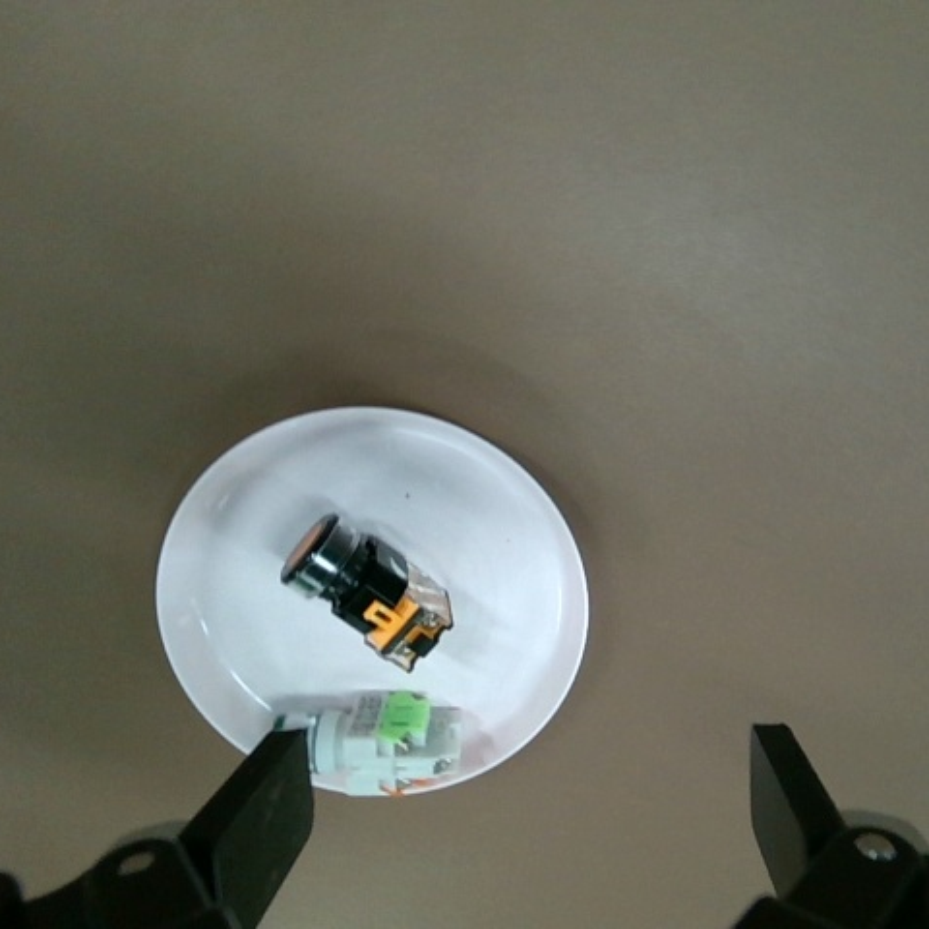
Is the white plate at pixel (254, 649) positioned to the left or right of the gripper in this frame? left
How far should I advance the hand so its fingertips are level with the white plate? Measure in millimetres. A rough figure will do. Leave out the unit. 172
